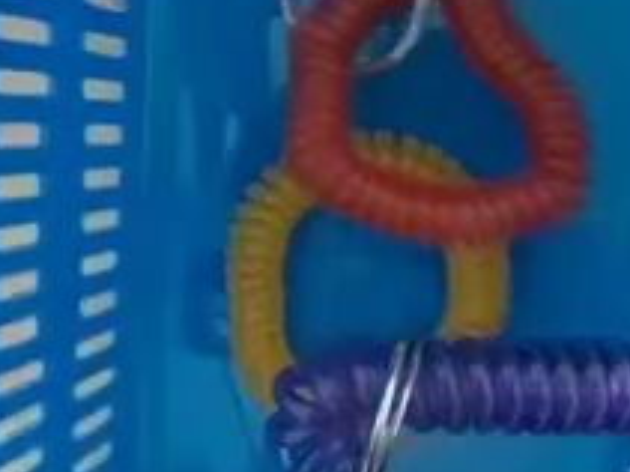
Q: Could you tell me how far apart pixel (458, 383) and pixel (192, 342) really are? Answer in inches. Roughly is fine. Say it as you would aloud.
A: three inches
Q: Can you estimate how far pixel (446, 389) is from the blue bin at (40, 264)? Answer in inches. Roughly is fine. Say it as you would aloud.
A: three inches
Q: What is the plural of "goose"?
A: Geese
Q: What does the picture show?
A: Red, yellow and purple plastic coils, some with metal rings, lie in a blue container with slotted sides.
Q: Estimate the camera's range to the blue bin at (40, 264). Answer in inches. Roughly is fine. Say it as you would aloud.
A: six inches
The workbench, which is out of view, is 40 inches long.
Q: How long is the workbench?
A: 40 inches
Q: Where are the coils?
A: In a blue plastic container
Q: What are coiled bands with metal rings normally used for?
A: They are normally worn on the wrist to hold keys.
